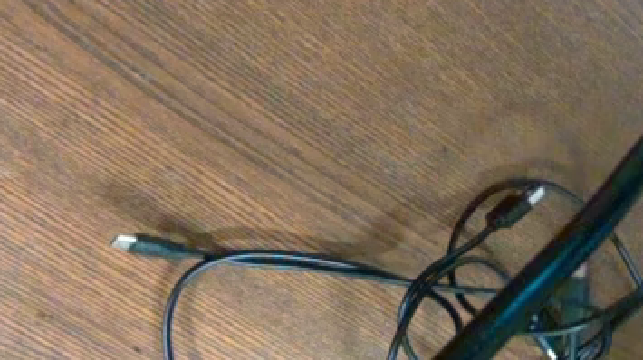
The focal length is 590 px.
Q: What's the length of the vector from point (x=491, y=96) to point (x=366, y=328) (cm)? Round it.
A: 12 centimeters
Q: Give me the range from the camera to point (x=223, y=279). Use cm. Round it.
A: 25 centimeters
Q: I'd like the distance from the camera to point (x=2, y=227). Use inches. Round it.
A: 9 inches
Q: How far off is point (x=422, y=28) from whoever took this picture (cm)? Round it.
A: 27 centimeters
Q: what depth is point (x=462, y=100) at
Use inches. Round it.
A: 11 inches
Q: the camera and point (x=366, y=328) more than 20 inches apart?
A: no
